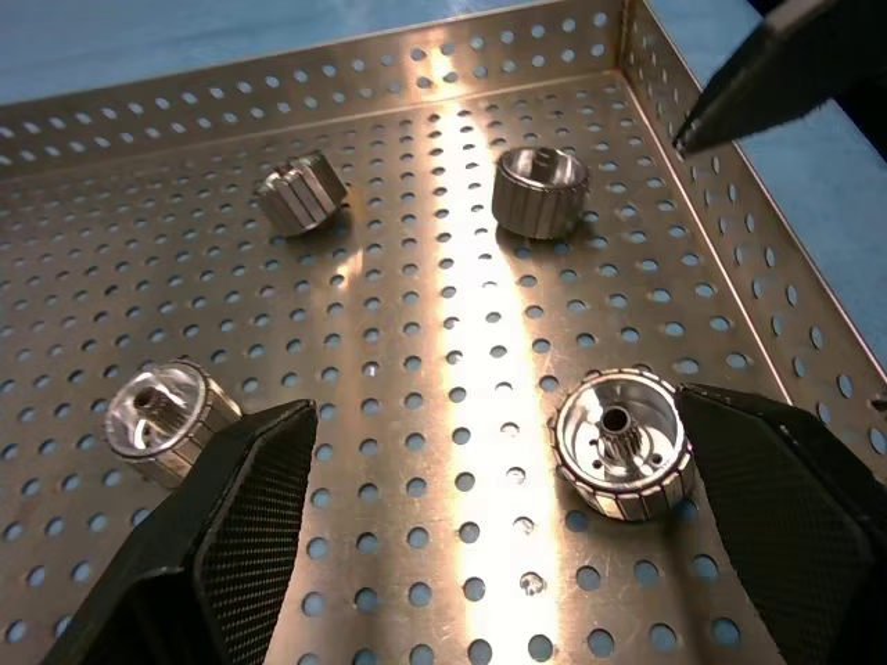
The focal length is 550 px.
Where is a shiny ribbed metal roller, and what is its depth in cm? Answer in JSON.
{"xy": [541, 187], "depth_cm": 19.6}
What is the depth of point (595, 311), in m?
0.19
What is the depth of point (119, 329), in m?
0.23
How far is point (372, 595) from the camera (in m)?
0.15
